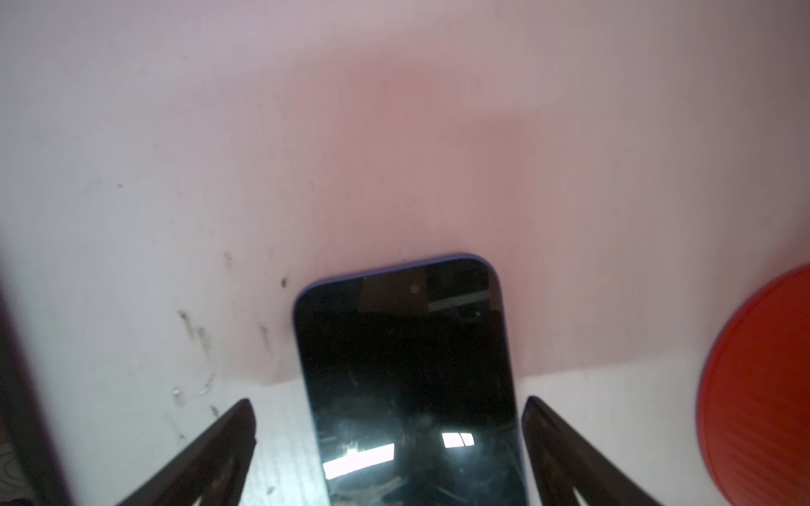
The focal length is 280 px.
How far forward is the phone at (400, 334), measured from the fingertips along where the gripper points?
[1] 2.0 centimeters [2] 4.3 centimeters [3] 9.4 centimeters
[1] 2.0 centimeters
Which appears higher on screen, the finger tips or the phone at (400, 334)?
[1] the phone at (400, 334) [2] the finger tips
[1] the phone at (400, 334)
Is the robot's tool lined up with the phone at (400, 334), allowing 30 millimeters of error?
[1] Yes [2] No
[1] Yes
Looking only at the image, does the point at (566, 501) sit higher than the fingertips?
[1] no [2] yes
[1] no
